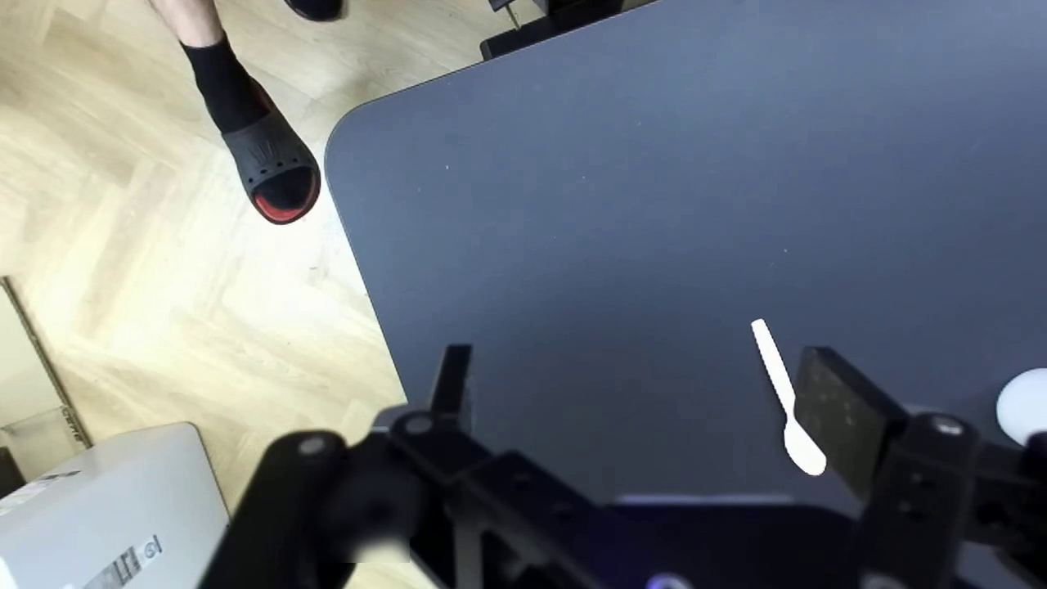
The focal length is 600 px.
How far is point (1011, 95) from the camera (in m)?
0.466
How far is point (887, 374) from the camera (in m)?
0.517
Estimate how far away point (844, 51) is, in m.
0.468
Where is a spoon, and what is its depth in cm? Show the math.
Location: (782, 384)
Edges: (752, 333), (815, 476)
Apparent span = √((815 - 752)² + (476 - 333)²) = 156 px
Physical span ≈ 14.5 cm
Distance from the camera = focal length · physical span / apparent span = 600 · 14.5 / 156 = 55.8 cm
